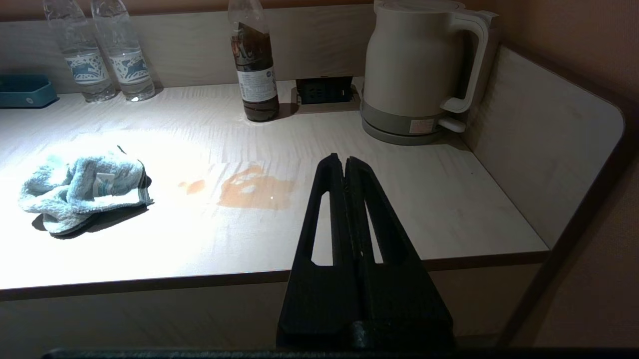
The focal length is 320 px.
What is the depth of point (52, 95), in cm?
68.8
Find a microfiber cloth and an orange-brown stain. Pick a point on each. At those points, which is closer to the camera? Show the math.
Microfiber cloth: pixel (85, 183), depth ≈ 37.3 cm
Orange-brown stain: pixel (253, 190), depth ≈ 43.5 cm
Depths: 37.3 < 43.5
Answer: microfiber cloth
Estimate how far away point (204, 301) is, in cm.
34.7
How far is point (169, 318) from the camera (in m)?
0.360
